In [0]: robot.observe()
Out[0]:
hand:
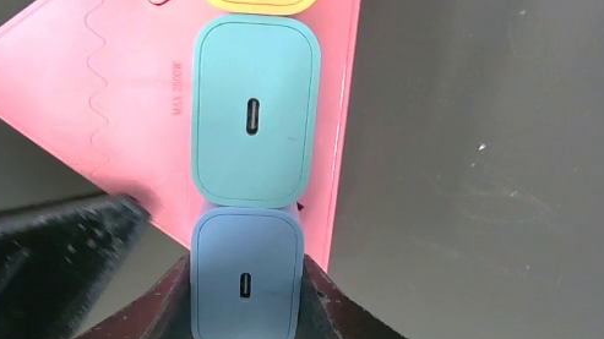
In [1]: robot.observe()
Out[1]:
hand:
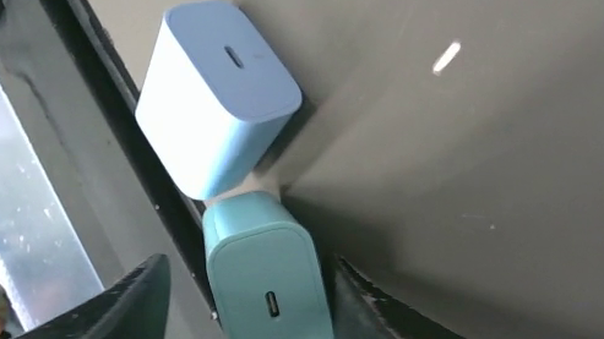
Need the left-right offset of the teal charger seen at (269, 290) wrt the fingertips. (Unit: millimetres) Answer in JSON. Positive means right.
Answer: {"right_mm": 6}
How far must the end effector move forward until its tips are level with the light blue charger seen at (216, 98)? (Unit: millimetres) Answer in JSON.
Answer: {"answer_mm": 16}
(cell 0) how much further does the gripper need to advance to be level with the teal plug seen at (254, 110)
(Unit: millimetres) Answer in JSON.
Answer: {"answer_mm": 10}
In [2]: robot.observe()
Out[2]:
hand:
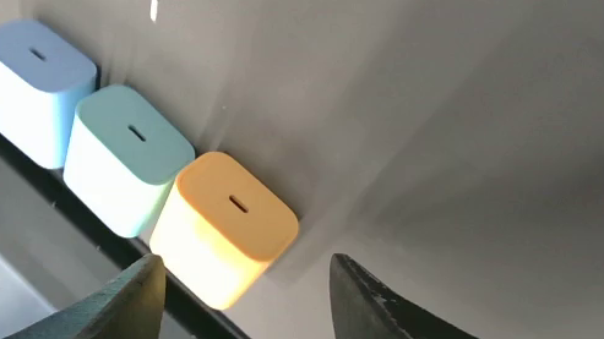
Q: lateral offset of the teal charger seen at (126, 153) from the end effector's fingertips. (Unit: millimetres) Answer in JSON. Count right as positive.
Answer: {"right_mm": -41}
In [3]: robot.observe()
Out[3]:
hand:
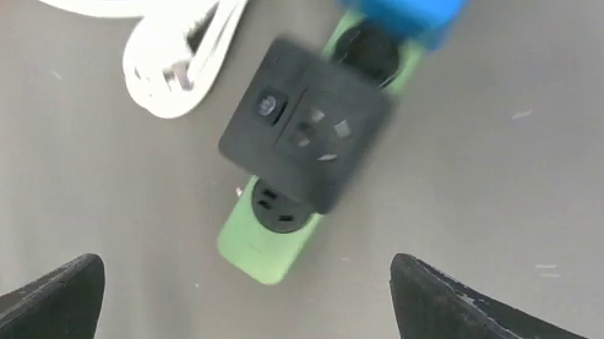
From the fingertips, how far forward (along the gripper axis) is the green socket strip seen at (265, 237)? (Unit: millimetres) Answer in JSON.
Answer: {"answer_mm": 83}
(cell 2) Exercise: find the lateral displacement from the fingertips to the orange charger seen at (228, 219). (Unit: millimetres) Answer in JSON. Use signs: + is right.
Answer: {"right_mm": -6}
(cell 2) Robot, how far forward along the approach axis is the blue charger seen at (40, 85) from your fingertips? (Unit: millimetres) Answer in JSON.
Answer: {"answer_mm": 60}
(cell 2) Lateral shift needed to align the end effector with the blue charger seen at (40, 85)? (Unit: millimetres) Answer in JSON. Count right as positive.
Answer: {"right_mm": -74}
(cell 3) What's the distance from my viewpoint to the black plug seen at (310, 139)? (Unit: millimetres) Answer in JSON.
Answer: {"answer_mm": 208}
